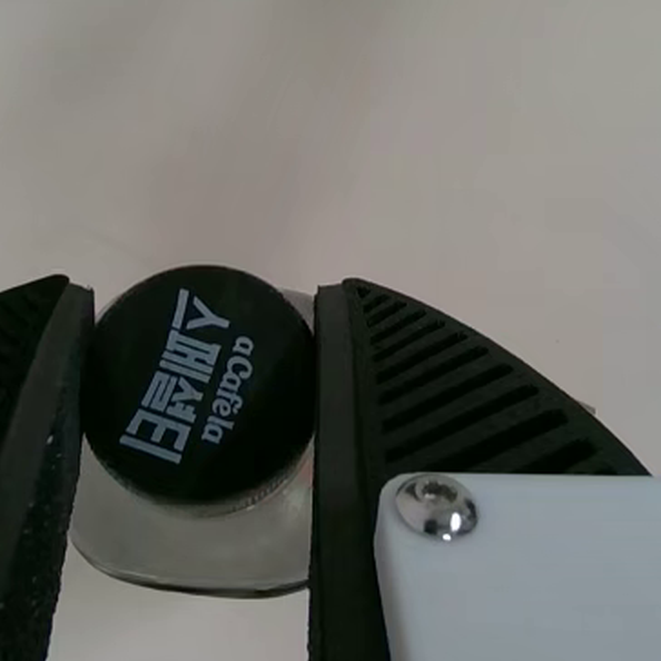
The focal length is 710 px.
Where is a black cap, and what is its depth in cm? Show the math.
Location: (200, 376)
Endpoints: (197, 267), (197, 503)
Size in the image = 503 − 267 = 236 px
Real size ≈ 3.7 cm
Depth = focal length × real size ÷ size in the image = 710 × 3.7 ÷ 236 = 11.1 cm
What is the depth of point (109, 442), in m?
0.108
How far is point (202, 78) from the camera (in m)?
0.353
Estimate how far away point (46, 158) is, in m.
0.338
